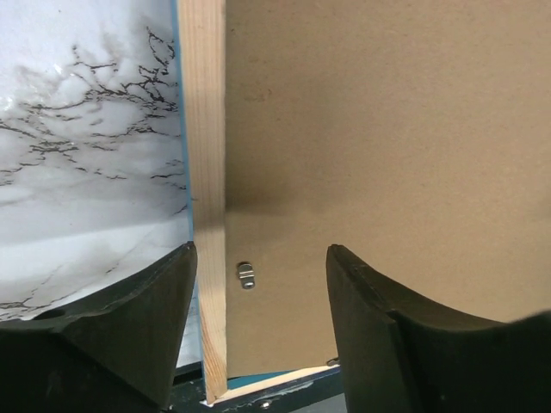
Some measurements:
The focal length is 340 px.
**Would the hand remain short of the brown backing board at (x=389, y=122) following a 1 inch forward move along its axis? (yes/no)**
Yes

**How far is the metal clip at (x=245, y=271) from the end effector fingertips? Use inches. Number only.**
2.0

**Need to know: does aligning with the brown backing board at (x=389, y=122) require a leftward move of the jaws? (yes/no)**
No

